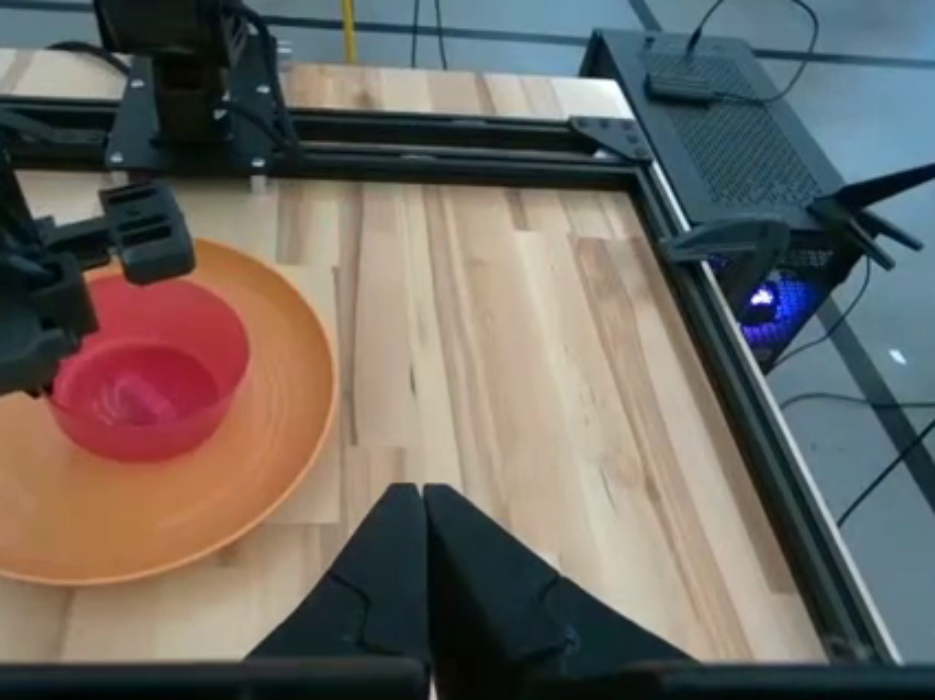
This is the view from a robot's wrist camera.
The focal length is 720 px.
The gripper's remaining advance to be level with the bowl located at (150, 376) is 31.5 centimetres.
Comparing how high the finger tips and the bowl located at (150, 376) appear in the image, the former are lower.
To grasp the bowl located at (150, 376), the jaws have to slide left.
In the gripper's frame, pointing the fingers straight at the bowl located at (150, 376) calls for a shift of 14.1 centimetres left and 8.7 centimetres down.
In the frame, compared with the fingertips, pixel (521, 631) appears lower.
